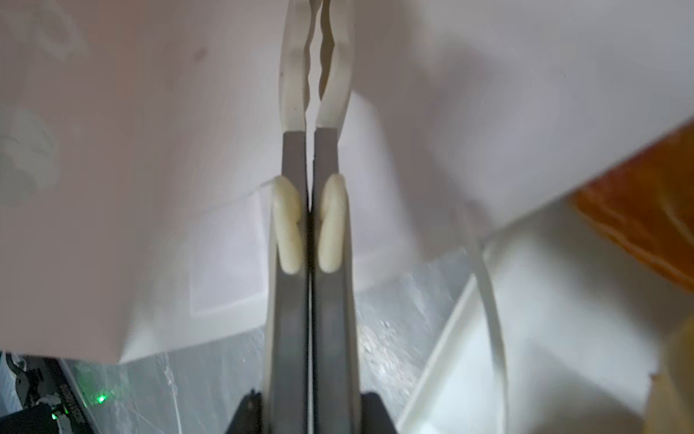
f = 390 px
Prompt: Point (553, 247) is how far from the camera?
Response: 15.5 cm

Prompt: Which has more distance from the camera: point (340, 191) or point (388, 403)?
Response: point (388, 403)

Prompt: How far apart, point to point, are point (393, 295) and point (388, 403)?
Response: 4.9 cm

